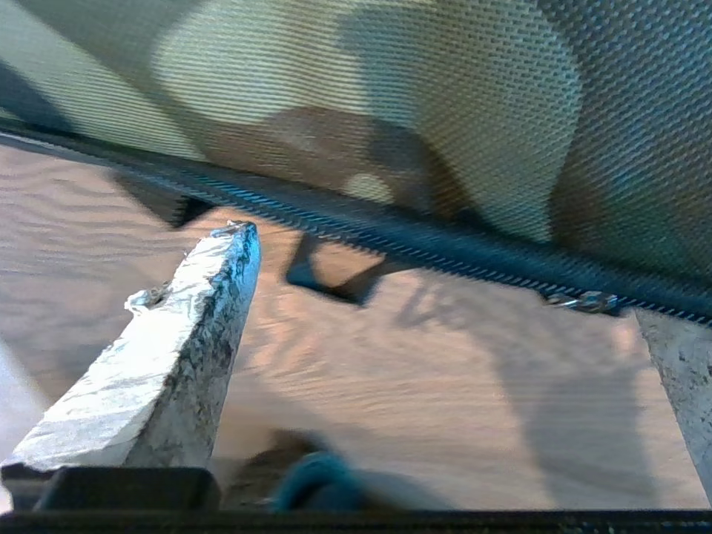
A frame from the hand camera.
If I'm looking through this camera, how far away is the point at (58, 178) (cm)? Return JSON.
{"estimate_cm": 39.6}
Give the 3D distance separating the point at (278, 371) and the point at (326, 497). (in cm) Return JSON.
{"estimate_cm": 11.1}
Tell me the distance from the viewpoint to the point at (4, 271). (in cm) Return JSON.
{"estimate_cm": 50.3}
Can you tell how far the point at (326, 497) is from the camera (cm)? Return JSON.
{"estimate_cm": 40.0}
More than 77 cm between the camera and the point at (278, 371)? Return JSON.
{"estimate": false}
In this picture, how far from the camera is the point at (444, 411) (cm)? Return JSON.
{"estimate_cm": 35.3}
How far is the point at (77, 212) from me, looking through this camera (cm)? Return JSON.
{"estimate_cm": 40.8}
